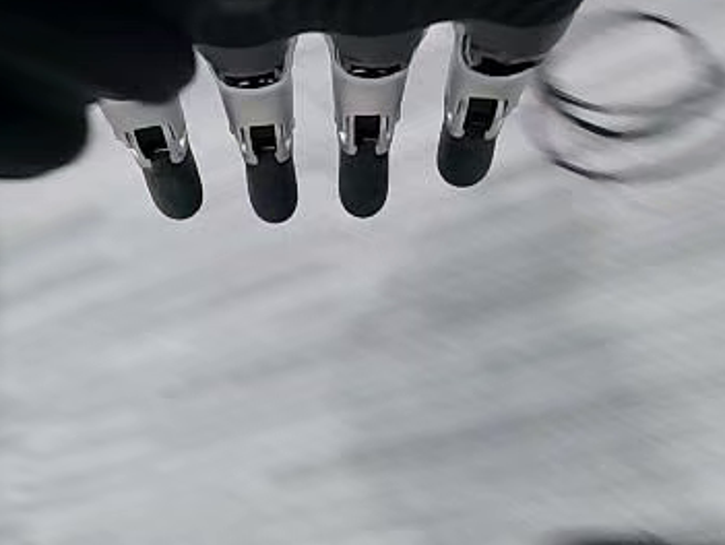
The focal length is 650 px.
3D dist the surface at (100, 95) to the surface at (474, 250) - 24.1 inches.
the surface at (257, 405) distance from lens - 27.7 inches.
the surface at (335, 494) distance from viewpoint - 25.8 inches.
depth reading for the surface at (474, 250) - 26.2 inches.
